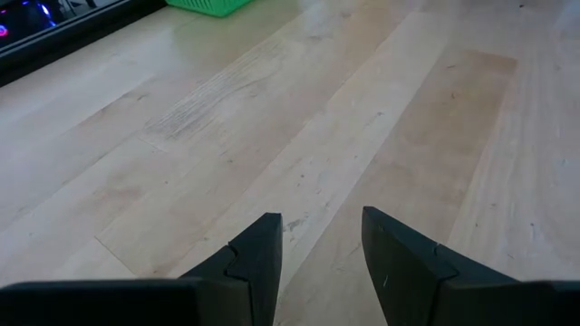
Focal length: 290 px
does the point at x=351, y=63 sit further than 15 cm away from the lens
yes
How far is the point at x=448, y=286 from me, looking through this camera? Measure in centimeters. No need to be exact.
6 cm
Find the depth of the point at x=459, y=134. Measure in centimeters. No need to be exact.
16 cm
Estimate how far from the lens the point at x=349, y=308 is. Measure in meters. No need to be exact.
0.11 m
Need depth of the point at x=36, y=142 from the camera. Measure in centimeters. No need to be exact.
19 cm
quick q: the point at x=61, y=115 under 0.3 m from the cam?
yes
